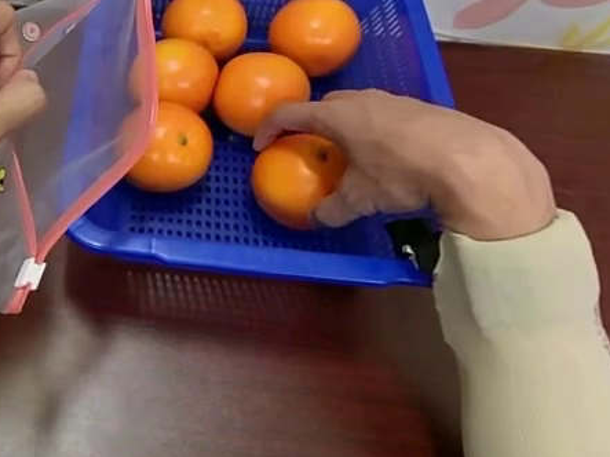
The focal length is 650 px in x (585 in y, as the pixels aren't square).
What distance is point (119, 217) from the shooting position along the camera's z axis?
0.50m

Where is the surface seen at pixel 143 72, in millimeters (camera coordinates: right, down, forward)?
(-87, -97, 359)

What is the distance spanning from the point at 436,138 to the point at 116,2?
205mm

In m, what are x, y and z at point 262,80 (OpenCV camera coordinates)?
(-0.030, -0.130, 0.531)

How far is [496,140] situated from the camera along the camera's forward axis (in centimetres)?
37.8

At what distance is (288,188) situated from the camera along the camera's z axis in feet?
1.57

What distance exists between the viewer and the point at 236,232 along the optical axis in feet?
1.73

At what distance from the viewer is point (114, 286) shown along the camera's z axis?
0.48 m

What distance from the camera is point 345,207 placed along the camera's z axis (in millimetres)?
436

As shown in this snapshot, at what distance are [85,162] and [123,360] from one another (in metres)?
0.18

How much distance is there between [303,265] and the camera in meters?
0.41

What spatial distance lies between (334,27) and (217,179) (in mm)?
179

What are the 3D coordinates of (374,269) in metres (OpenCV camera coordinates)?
(0.038, 0.026, 0.426)

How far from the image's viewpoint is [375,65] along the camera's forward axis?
58.3 centimetres

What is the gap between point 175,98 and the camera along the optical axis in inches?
20.37
